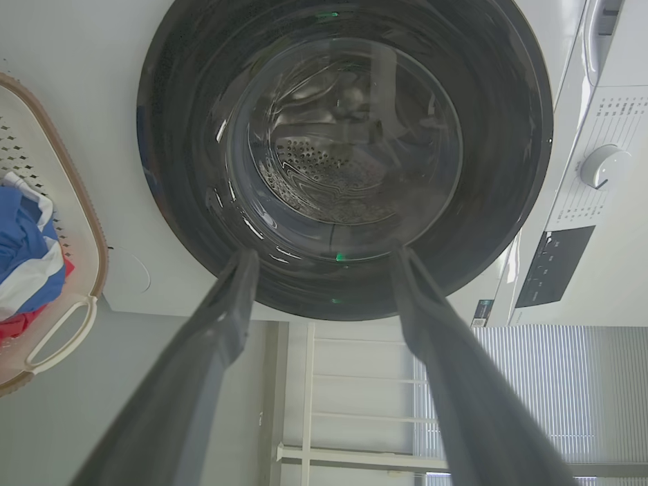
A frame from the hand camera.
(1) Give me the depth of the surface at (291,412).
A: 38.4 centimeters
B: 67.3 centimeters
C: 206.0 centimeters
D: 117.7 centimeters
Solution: C
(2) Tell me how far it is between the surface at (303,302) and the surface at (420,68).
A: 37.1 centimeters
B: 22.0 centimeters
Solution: A
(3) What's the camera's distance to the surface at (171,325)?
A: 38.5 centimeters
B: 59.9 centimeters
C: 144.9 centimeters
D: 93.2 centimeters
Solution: D
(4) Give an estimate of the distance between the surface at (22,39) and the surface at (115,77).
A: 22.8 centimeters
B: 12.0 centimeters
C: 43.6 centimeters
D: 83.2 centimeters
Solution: B
